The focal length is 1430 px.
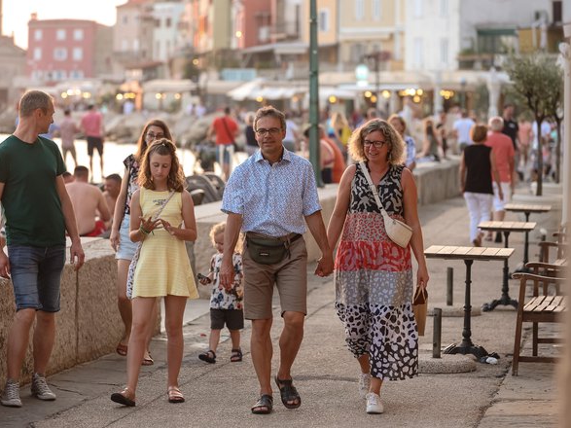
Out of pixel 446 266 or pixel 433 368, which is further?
pixel 446 266

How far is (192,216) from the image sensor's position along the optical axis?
7.87 metres

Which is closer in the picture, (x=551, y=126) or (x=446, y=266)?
(x=446, y=266)

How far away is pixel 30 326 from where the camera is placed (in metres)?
7.55

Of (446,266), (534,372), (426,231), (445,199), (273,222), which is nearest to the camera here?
(273,222)

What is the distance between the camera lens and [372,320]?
295 inches

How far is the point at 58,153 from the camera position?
781cm

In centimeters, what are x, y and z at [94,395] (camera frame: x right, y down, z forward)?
(-108, 103, 805)

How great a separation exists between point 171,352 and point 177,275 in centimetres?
43

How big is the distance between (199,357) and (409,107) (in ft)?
87.4

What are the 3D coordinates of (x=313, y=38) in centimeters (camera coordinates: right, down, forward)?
(38, -239, 1944)

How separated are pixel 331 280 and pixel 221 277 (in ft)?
22.3

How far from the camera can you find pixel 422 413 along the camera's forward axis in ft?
24.2

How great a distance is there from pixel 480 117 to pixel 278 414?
51193 millimetres

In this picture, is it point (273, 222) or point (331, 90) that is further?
point (331, 90)

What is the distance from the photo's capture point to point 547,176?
32275 mm

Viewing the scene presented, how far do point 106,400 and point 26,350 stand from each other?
553 millimetres

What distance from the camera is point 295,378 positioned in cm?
852

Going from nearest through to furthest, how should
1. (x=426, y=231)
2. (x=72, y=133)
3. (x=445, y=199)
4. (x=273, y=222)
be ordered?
(x=273, y=222) < (x=426, y=231) < (x=445, y=199) < (x=72, y=133)

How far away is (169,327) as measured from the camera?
7.75 metres

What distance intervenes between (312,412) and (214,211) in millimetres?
6246

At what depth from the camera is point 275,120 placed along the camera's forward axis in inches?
290

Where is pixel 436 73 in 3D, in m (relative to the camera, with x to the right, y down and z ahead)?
(6.74, -6.28, 63.81)
